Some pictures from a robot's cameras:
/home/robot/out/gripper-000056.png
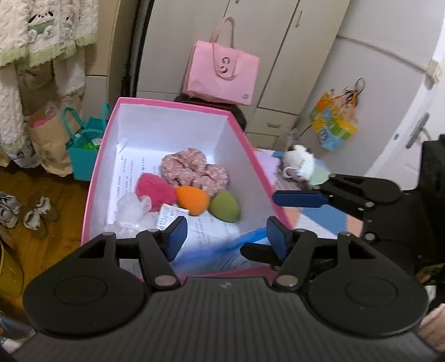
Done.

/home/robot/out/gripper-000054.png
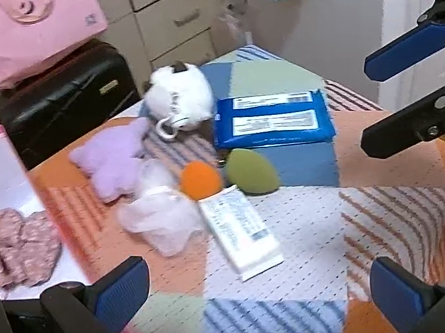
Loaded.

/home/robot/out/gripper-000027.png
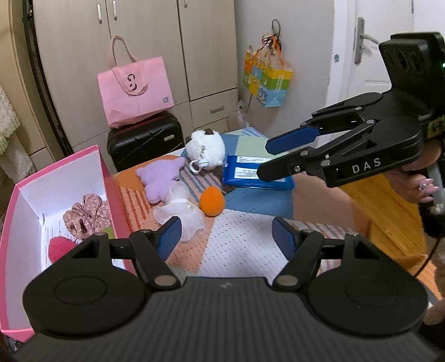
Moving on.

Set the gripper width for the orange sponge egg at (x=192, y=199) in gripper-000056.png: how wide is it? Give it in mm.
around 38 millimeters

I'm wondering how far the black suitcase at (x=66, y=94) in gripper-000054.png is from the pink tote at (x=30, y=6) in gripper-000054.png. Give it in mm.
around 234 millimeters

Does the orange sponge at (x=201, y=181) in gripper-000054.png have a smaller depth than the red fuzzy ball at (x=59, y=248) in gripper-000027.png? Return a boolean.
false

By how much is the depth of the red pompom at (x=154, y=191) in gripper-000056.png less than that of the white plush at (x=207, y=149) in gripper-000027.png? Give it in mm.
105 millimeters

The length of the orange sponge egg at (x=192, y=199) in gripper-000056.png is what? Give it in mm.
around 55 millimeters

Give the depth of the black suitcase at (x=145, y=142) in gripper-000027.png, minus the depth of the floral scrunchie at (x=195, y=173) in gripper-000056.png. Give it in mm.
511 millimeters

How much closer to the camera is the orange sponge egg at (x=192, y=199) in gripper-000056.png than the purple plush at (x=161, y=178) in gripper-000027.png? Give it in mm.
65 millimeters

